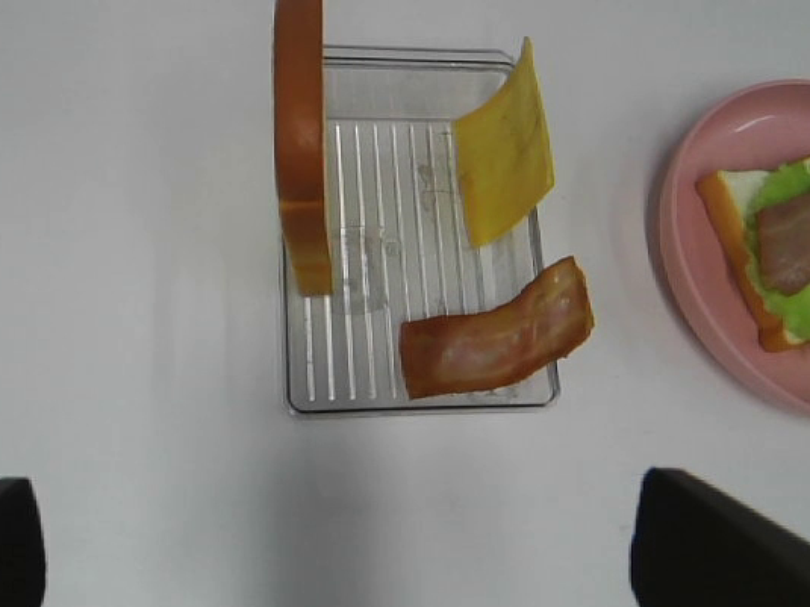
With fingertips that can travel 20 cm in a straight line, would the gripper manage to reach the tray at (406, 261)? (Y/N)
N
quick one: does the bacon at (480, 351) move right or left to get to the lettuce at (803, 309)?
right
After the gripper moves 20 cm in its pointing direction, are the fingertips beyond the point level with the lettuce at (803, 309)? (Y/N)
N
